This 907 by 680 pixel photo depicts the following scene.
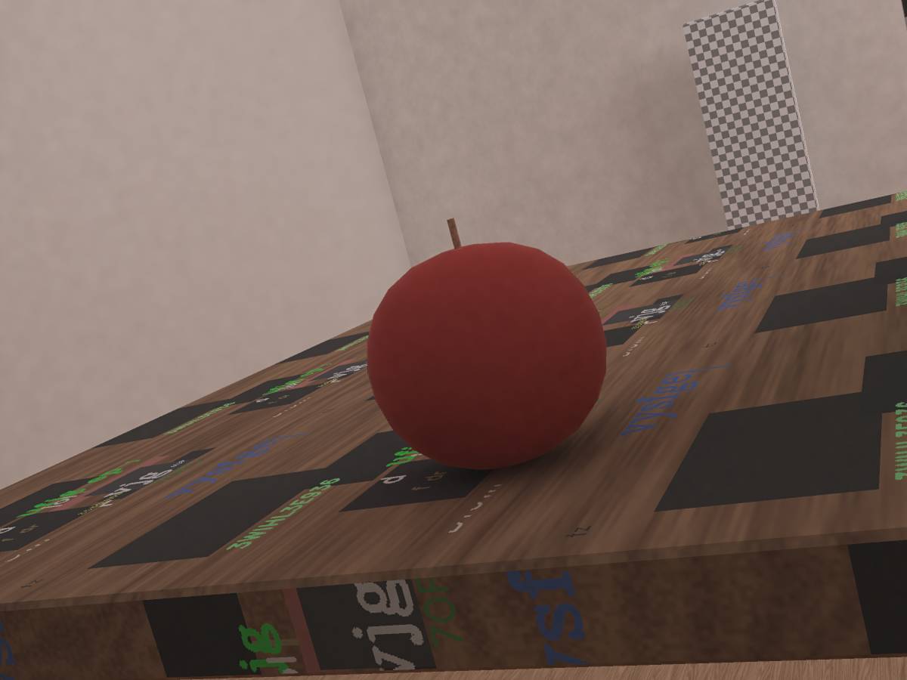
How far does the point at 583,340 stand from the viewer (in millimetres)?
312

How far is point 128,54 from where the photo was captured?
3348 millimetres

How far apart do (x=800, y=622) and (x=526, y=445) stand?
0.110 metres

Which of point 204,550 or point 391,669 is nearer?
point 391,669

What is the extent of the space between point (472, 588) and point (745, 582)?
0.069 m

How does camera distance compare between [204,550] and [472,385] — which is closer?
[472,385]

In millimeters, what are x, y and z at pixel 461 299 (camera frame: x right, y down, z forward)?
(2, -12, 304)

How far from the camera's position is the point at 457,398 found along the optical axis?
302 mm

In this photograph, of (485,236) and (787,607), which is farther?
(485,236)

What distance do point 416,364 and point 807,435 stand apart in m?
0.116

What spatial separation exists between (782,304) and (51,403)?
2889 mm

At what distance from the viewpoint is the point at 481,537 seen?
10.78 inches

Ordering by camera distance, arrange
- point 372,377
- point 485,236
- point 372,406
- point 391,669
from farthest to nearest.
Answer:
point 485,236 > point 372,406 > point 372,377 > point 391,669

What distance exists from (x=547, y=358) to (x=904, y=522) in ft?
0.385

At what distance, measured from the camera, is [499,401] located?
11.86 inches

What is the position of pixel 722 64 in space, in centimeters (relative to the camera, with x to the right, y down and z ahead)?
(80.8, -82.7, 298.6)

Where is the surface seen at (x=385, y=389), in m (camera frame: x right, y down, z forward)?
(-0.022, 0.016, 0.318)

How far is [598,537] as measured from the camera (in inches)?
9.89

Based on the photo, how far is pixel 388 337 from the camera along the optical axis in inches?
12.40

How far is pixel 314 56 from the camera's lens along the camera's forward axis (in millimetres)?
3982

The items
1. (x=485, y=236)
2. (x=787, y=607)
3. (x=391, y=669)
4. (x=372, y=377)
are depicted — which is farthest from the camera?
(x=485, y=236)

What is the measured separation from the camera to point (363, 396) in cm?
54.5

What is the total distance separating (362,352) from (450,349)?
43.5 centimetres
